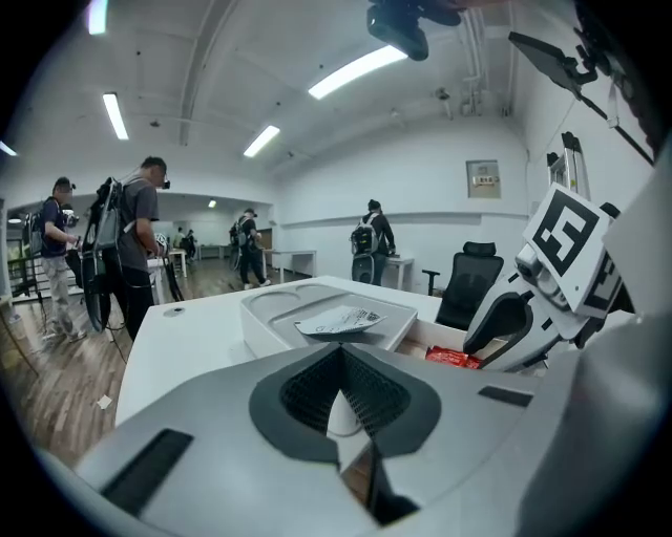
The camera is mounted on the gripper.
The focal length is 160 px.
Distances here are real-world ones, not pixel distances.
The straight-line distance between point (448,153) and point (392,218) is 4 feet.
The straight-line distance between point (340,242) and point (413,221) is 5 feet.
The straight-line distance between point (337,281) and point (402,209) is 7 feet.
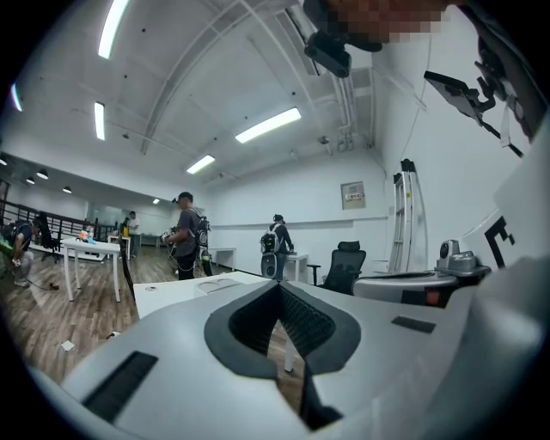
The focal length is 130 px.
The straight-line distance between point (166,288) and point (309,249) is 8 feet.
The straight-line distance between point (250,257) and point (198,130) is 11 feet.
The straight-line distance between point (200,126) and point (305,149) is 8 feet.
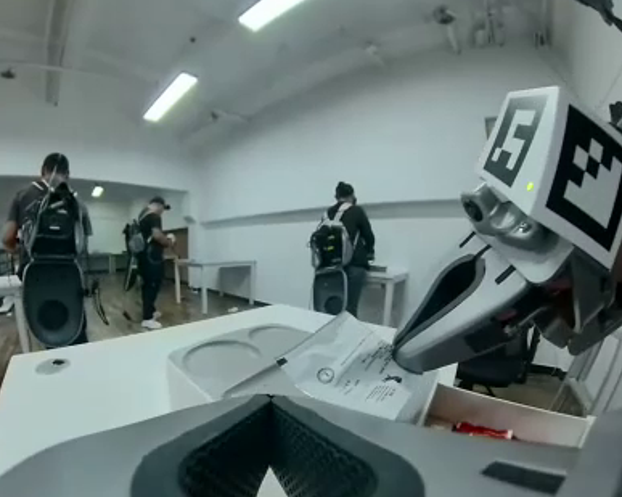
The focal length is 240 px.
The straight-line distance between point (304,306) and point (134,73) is 13 feet.
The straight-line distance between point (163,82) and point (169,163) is 5 feet.
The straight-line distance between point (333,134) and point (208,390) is 10 feet.
